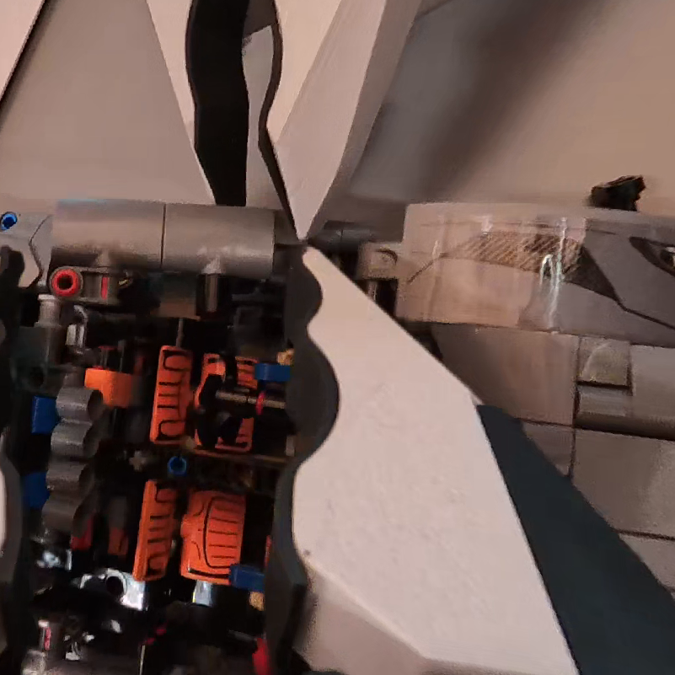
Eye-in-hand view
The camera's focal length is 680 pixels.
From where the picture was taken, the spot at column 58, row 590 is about 14.3cm away.
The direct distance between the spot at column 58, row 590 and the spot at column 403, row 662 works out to 10.6cm.
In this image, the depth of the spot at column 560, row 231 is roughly 14.0cm.
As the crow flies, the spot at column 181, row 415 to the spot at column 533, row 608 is 9.2cm.
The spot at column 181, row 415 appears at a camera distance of 14.8cm.
